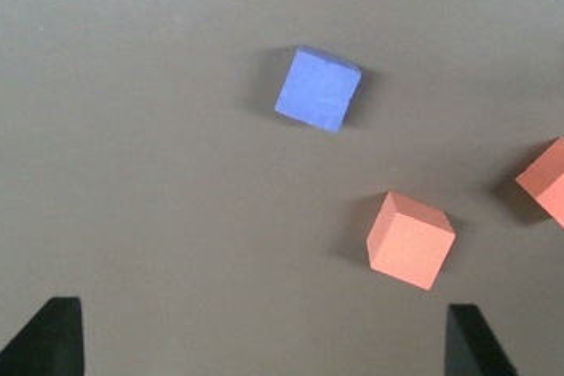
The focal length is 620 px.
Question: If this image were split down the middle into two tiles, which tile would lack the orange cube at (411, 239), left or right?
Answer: Left.

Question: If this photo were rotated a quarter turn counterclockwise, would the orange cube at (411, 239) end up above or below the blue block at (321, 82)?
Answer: Above.

